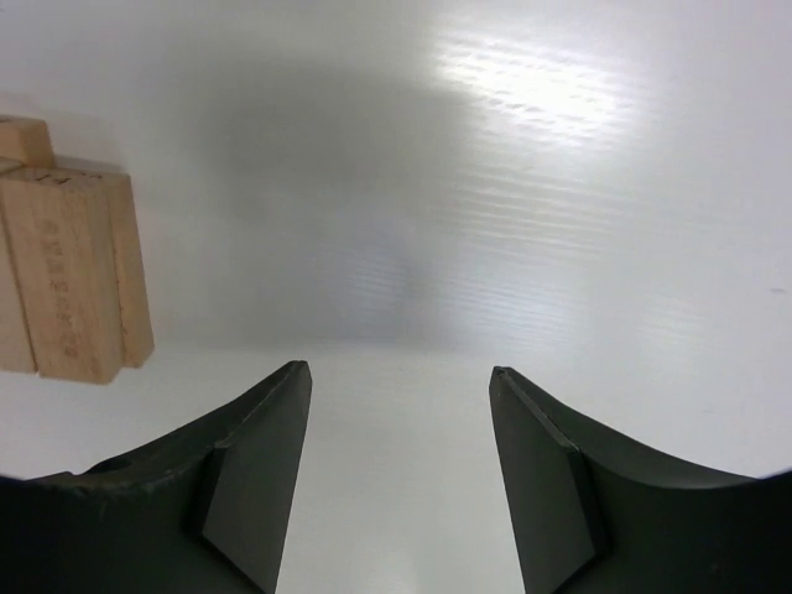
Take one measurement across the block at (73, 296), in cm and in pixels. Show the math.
Actual span ≈ 7.5 cm
Edge pixels: (49, 169), (90, 382)
Span in the image = √((90 − 49)² + (382 − 169)²) = 217 px
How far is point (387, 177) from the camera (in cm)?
17.2
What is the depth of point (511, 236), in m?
0.184
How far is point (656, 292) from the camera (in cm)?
19.8
